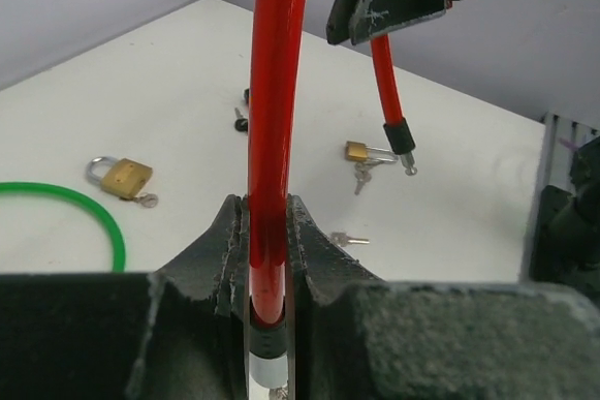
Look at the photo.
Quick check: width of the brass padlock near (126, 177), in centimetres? About 4.7 cm across.
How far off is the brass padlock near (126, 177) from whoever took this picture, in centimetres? 46.6 cm, roughly.
